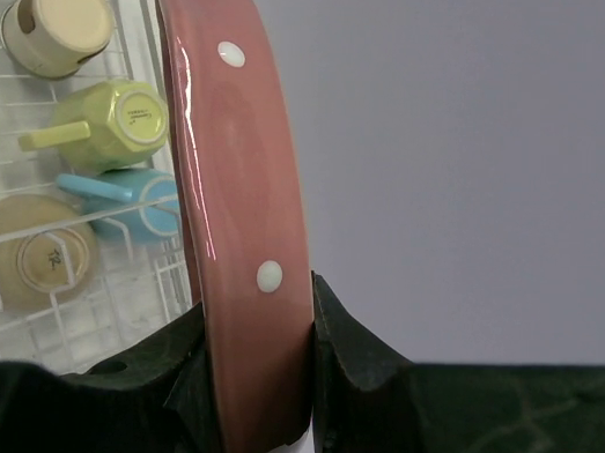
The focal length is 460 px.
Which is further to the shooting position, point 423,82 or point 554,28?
point 423,82

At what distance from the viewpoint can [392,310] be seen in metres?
0.549

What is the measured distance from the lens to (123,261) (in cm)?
53.8

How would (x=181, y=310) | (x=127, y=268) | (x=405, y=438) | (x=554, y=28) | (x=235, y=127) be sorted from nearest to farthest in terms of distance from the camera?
(x=405, y=438), (x=235, y=127), (x=554, y=28), (x=127, y=268), (x=181, y=310)

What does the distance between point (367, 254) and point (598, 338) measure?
0.805 ft

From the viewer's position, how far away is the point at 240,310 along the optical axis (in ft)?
0.306

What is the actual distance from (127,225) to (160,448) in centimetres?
38.9

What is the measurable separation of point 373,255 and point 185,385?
0.489 meters

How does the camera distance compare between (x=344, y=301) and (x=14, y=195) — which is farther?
(x=344, y=301)

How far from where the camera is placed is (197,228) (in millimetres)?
90

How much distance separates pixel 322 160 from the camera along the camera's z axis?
0.567 m

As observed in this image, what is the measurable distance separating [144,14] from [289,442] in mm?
574

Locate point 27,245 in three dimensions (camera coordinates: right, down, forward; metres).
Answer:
(-0.231, 0.016, 0.373)

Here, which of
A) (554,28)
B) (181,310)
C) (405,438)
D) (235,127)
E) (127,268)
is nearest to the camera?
(405,438)

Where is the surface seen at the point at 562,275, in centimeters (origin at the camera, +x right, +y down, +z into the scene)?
(23.4, 4.4, 41.2)

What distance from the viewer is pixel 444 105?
0.447 meters

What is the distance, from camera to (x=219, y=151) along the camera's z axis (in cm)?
9.2

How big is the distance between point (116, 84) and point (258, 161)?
13.52 inches

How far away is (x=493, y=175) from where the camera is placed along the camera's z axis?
43.3 centimetres

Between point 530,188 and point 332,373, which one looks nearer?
point 332,373

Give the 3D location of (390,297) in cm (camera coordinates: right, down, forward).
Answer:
(10.5, 8.5, 54.6)

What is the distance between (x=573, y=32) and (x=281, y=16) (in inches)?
12.83

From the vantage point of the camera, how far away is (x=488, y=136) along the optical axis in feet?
1.400
